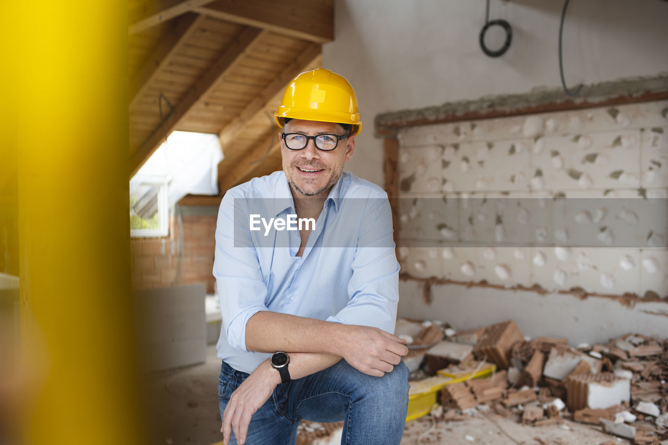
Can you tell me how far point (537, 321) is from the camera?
403cm

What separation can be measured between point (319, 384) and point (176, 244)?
637 centimetres

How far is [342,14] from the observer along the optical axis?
201 inches

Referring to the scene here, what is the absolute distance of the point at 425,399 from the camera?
3246 mm

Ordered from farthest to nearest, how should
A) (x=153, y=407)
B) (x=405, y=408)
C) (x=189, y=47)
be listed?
(x=189, y=47) > (x=153, y=407) > (x=405, y=408)

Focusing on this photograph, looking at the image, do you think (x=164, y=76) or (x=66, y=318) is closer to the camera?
(x=66, y=318)

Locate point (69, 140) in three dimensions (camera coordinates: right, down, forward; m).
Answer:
(-0.53, -0.16, 1.12)

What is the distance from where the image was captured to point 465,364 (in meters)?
3.70

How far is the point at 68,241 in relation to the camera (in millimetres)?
1138

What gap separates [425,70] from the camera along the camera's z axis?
455 centimetres

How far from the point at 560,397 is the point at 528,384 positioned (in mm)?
220

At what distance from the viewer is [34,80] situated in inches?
41.7

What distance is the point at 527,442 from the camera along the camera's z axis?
2820 mm

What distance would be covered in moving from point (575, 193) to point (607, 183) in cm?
21

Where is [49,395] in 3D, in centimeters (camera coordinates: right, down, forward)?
(-59, 36, 115)

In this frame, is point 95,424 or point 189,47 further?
point 189,47

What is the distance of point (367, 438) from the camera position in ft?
4.61

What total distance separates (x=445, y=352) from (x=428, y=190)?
144 centimetres

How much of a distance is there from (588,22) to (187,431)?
376 cm

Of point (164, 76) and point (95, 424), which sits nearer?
point (95, 424)

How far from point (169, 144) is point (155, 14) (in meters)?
2.68

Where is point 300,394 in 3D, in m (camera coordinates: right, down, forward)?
(-0.10, 0.50, 1.61)

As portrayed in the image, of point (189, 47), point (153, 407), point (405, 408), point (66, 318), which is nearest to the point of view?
point (66, 318)
